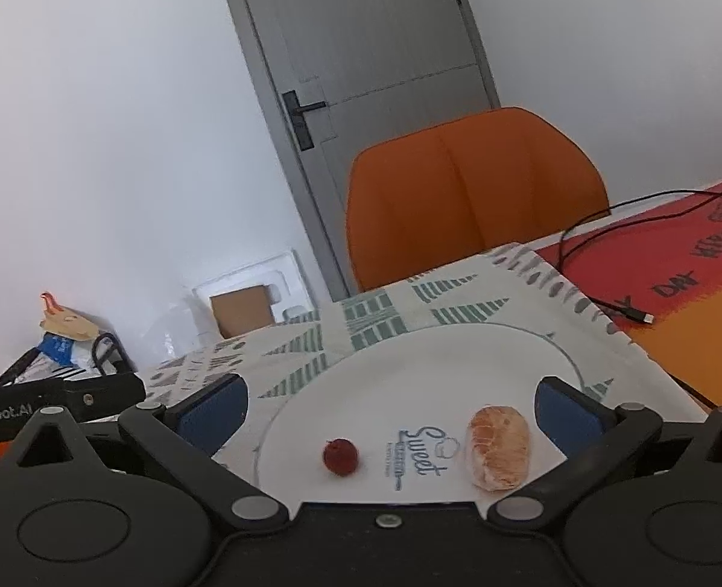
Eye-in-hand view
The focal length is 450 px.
> Give me the depth of the surface at column 5, row 187.
(1) 45 cm
(2) 84 cm
(3) 156 cm
(3)
> The surface at column 687, row 350 is it farther from camera than the surface at column 326, row 160?
(1) Yes
(2) No
(2)
> is the surface at column 612, row 269 nearer to camera compared to the surface at column 146, row 348
(1) Yes
(2) No
(1)
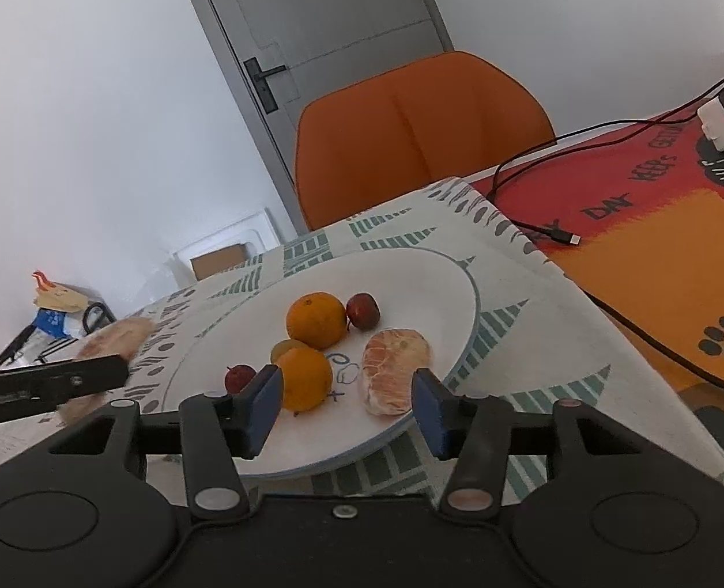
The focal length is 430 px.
> Give me the depth of the surface at column 66, row 106.
(1) 96 cm
(2) 140 cm
(3) 205 cm
(2)
> The surface at column 159, row 246 is it farther from camera than the surface at column 384, row 480?
(1) Yes
(2) No
(1)
> is the surface at column 370, row 325 nearer to camera compared to the surface at column 266, row 197
(1) No
(2) Yes
(2)
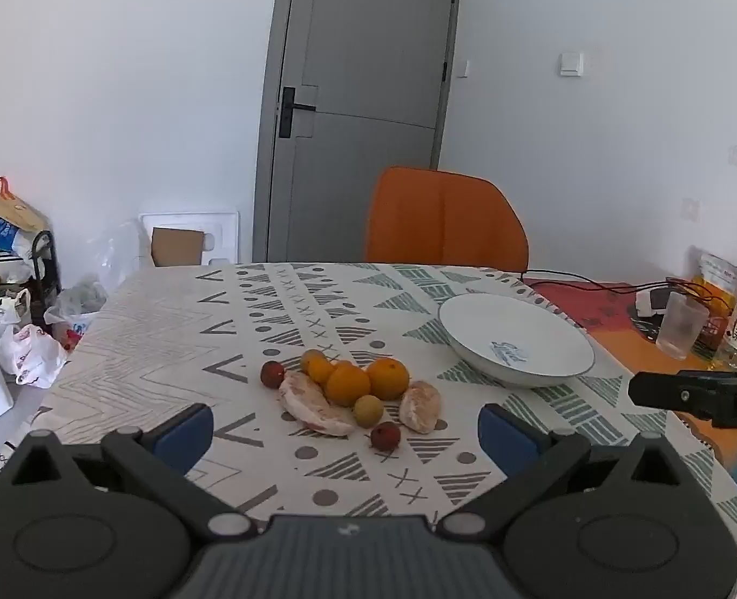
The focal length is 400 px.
> Give me the depth of the surface at column 418, row 231.
(1) 63 cm
(2) 41 cm
(3) 155 cm
(4) 99 cm
(4)
> The surface at column 355, row 313 is it farther from camera than the surface at column 319, row 89?
(1) Yes
(2) No
(2)
> is the surface at column 304, row 173 nearer to camera compared to the surface at column 167, row 292
(1) Yes
(2) No
(2)
